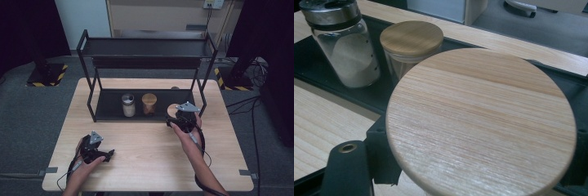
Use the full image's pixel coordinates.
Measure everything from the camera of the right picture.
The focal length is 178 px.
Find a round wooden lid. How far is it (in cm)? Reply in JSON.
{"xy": [481, 118], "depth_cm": 7.1}
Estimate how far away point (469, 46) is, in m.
0.32
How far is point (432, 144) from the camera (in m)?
0.06
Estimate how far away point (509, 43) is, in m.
0.36
